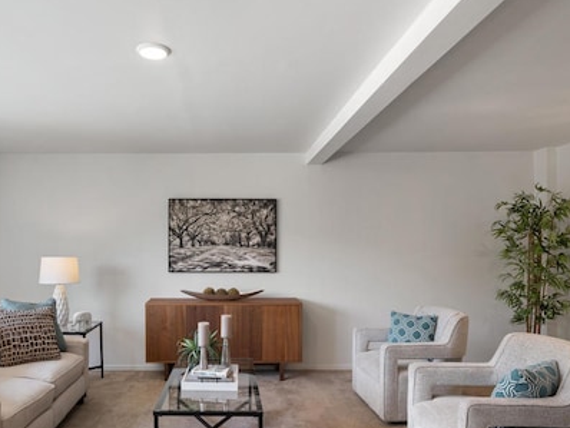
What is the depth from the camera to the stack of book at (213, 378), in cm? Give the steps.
Edges: (181, 379), (239, 379)
Actual span across the line of sight: about 36.4 cm
Apparent span = 239 - 181 = 58 px
Focal length: about 460 px
Distance from the camera = focal length * actual span / apparent span = 460 * 36.4 / 58 = 288.7 cm
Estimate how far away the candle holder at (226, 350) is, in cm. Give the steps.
Edges: (225, 337), (225, 367)
Actual span across the line of sight: about 20.1 cm
Apparent span = 367 - 337 = 30 px
Distance from the camera = focal length * actual span / apparent span = 460 * 20.1 / 30 = 308.2 cm
